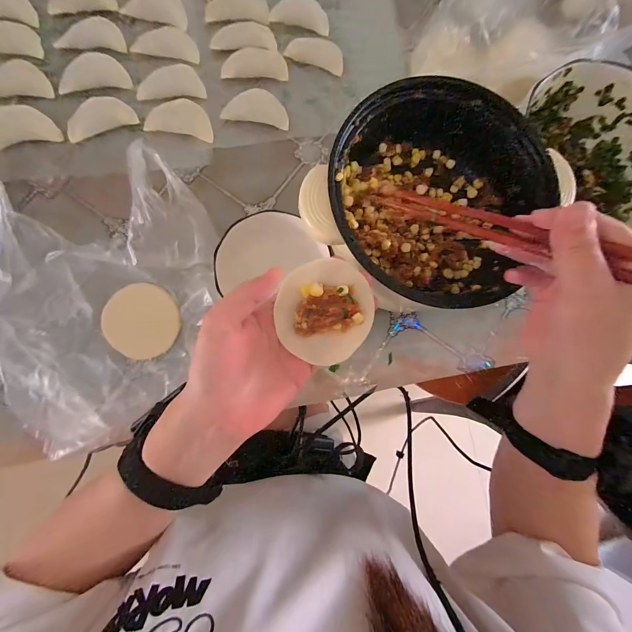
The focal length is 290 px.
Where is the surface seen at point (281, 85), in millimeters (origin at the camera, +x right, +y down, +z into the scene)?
(-43, -286, 363)

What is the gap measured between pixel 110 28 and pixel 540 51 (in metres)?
0.485

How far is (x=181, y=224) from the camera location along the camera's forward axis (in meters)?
0.278

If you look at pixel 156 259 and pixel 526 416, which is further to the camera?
pixel 156 259

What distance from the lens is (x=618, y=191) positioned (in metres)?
0.356

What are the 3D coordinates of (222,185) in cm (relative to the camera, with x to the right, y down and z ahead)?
(-11.3, -15.6, 35.1)

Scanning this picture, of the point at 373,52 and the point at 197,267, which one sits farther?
the point at 373,52

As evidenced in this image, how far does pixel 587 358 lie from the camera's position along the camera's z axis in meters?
0.197

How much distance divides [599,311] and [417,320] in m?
0.178

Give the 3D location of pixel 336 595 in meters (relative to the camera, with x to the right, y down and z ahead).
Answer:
(0.013, 0.180, 0.189)

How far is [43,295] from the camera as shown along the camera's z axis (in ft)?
0.997

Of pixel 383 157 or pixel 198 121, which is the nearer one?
pixel 383 157

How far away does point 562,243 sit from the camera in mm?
184

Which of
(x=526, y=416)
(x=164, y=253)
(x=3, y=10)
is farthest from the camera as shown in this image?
(x=3, y=10)

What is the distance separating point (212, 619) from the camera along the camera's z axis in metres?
0.167

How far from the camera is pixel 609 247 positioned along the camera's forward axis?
188mm

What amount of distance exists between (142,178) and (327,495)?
0.369 meters

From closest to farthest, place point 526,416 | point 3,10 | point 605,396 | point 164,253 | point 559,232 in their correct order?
point 559,232
point 605,396
point 526,416
point 164,253
point 3,10

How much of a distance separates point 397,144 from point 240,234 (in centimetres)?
18.6

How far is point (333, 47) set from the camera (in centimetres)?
37.1

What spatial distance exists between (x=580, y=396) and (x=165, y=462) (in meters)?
0.290

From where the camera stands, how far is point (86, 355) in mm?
309

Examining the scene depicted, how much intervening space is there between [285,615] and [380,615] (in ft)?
0.198
